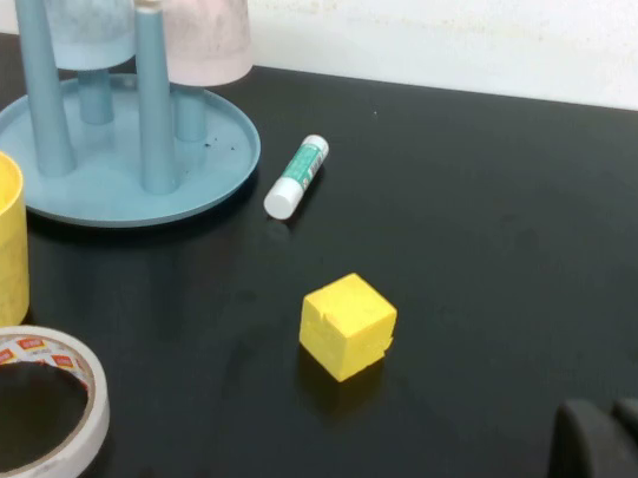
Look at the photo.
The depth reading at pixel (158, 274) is eighteen inches.
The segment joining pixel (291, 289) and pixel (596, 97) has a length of eighteen inches.
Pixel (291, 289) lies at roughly eighteen inches from the camera.
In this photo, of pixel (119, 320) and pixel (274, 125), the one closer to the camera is pixel (119, 320).
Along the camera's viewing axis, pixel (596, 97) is twenty-nine inches out.
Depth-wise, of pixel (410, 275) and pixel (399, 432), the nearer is pixel (399, 432).
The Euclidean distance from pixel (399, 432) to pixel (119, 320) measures seven inches.
